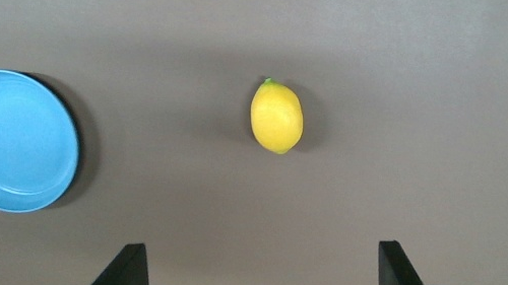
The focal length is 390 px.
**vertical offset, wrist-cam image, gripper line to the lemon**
Up: 13 millimetres.

